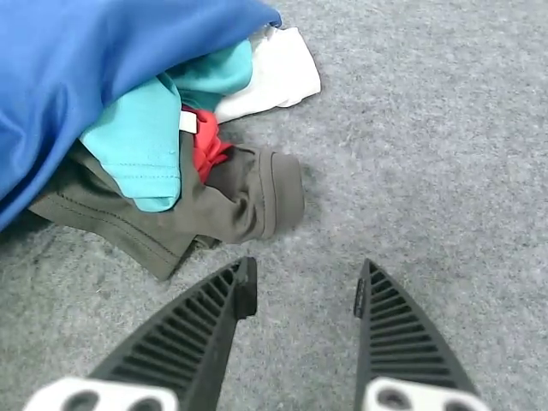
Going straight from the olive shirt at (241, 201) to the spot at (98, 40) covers 11.4 cm.
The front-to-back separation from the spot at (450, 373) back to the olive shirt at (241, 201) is 14.4 cm.
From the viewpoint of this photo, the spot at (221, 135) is 30.7 cm away.
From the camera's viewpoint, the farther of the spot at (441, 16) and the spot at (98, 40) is the spot at (441, 16).
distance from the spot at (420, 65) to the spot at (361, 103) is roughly 7.2 cm
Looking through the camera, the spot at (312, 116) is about 31.7 cm away.
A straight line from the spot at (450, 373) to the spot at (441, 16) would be 38.5 cm long.
